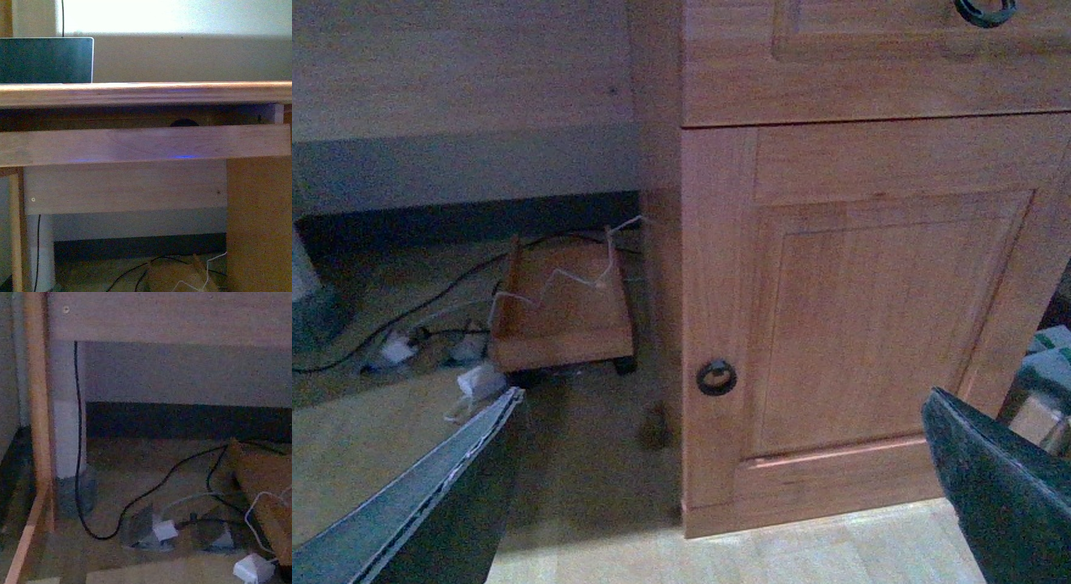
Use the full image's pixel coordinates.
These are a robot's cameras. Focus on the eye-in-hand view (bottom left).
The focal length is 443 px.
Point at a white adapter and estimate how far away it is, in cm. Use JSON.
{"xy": [254, 569], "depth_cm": 87.6}
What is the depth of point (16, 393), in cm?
90.7
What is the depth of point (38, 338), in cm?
79.9
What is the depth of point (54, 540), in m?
1.001
